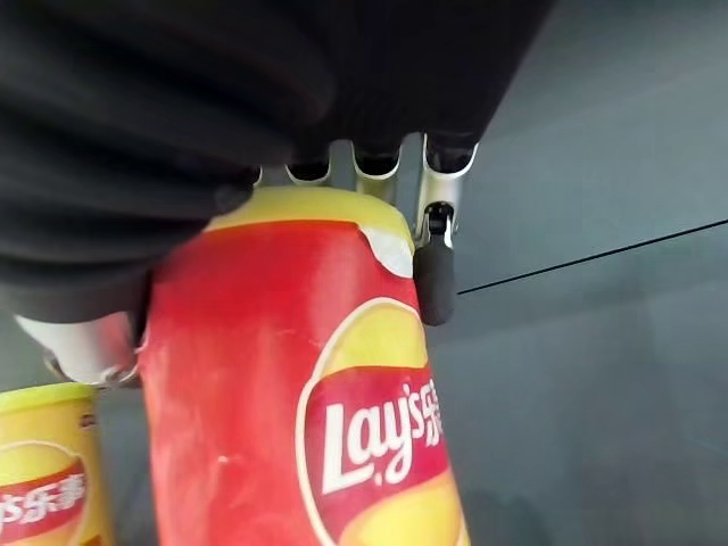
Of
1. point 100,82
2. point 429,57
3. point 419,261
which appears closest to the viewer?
point 100,82

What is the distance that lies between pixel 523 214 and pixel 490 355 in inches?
4.67

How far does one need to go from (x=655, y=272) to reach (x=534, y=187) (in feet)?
0.35

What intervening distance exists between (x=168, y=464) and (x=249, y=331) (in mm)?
32

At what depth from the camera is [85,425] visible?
15.4 cm

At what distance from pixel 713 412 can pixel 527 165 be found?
0.22 metres

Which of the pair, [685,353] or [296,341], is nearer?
[296,341]

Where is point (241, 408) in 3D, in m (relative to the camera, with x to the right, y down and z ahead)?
(-0.021, 0.024, 0.072)

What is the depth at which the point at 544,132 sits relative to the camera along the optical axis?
29.2 cm

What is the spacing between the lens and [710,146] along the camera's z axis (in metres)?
0.26

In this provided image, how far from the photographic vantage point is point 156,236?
60mm

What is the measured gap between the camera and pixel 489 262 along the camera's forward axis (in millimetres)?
296

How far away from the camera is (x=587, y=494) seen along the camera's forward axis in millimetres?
264

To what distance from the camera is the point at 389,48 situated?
0.06 m

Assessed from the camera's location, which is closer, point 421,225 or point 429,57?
point 429,57

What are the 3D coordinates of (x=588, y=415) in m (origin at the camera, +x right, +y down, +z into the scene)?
(0.184, 0.093, 0.269)

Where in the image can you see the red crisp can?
(296, 398)

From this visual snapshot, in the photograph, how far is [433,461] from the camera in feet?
0.26
